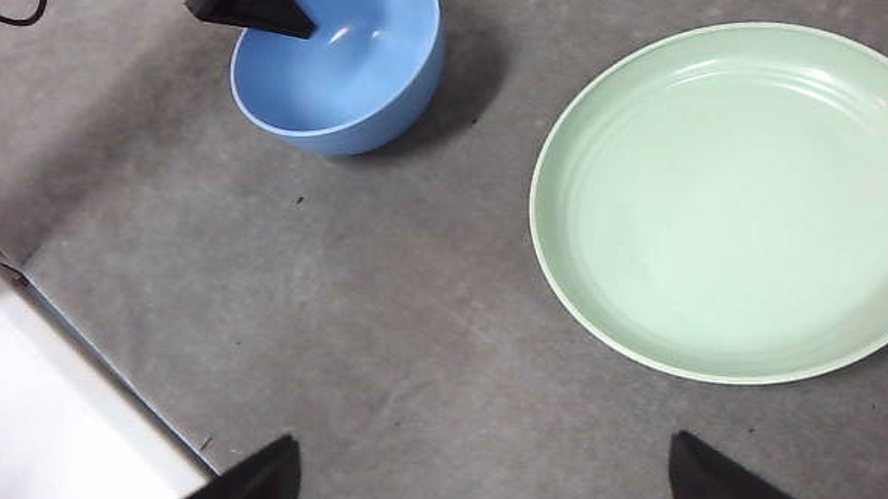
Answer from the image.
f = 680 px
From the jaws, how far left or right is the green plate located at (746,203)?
right by 13.4 cm
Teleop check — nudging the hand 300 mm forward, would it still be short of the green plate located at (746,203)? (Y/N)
N
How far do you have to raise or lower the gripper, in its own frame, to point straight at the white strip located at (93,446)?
down by 15.9 cm
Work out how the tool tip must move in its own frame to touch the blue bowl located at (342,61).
left by 9.7 cm, then up by 5.0 cm, then forward by 38.8 cm
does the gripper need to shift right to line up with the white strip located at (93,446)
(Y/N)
N
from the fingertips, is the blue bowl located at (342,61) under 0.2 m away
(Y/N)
N
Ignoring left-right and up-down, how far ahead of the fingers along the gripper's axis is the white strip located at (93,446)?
about 24.0 cm
